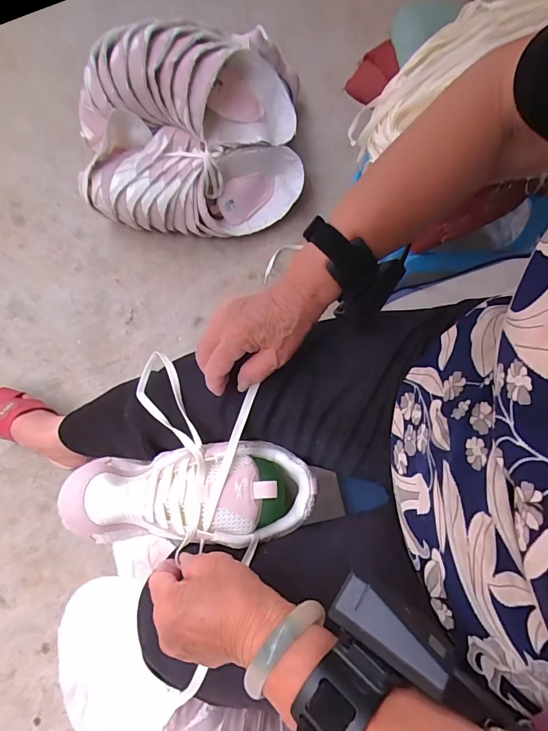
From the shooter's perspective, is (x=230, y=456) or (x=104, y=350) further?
(x=104, y=350)

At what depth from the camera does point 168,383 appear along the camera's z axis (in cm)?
42.6

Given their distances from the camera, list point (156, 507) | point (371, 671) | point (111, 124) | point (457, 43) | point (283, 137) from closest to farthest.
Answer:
point (371, 671)
point (156, 507)
point (457, 43)
point (111, 124)
point (283, 137)

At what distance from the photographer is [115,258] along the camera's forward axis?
0.855 meters

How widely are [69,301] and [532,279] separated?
83.3cm

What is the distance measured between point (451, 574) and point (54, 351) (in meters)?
0.777

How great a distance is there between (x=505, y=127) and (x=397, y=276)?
134mm

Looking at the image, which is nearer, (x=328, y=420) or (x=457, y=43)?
(x=328, y=420)

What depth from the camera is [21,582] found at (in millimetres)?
667

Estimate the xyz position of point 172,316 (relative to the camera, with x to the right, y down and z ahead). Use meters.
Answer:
(-0.209, -0.101, 0.823)

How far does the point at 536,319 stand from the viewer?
21.9cm

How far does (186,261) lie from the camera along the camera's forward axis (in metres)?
0.840

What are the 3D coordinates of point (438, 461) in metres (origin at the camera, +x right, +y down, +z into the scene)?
(0.119, 0.069, 0.287)

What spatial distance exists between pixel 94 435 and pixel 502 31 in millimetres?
769

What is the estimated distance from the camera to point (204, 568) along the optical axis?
298mm

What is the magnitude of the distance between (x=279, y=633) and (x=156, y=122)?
0.814 meters

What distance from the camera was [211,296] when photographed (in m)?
0.824

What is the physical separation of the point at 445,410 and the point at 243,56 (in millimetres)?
737

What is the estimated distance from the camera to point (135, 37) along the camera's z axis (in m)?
0.642

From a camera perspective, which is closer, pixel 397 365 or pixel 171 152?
pixel 397 365

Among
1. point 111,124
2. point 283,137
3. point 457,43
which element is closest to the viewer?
point 457,43

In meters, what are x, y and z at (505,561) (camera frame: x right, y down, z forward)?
(0.143, 0.122, 0.247)

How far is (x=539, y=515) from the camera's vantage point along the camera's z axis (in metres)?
0.201
